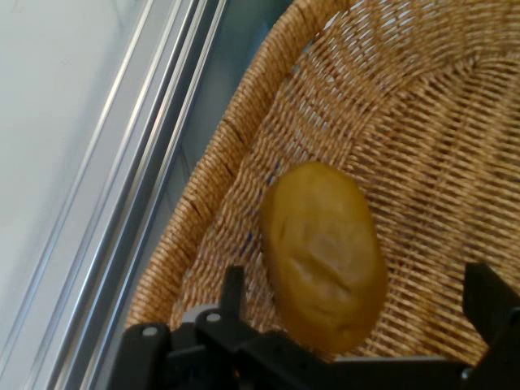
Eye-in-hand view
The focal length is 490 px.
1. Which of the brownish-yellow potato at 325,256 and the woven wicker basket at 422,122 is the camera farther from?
the woven wicker basket
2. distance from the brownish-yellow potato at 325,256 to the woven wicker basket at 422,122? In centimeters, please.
11.4 cm
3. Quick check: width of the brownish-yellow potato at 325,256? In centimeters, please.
5.5 cm
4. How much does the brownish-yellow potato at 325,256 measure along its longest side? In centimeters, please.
8.9 cm
